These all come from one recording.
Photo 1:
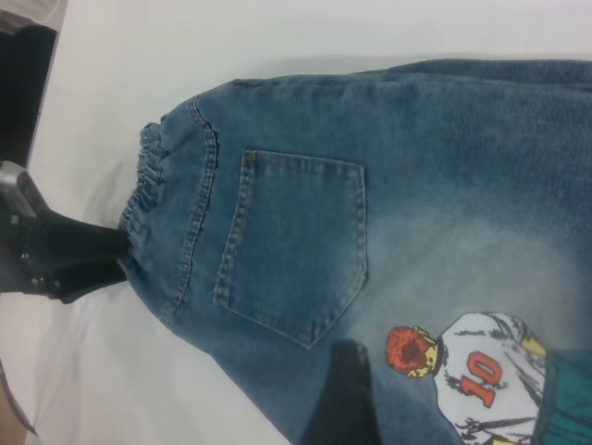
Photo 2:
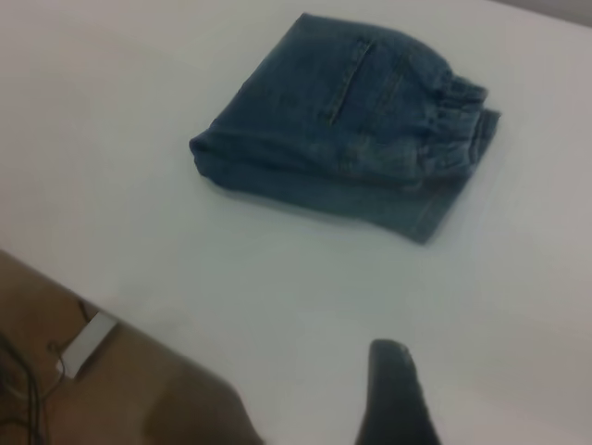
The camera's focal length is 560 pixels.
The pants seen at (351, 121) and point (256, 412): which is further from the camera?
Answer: pants seen at (351, 121)
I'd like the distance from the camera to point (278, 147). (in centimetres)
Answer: 55.0
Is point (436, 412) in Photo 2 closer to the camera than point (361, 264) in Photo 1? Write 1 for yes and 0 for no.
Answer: 0
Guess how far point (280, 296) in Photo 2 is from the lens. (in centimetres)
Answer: 49.4
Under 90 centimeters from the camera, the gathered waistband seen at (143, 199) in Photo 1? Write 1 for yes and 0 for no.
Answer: 1
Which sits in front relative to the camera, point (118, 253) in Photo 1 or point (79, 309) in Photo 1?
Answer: point (118, 253) in Photo 1
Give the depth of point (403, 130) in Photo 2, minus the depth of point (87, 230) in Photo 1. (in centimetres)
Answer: 8.4
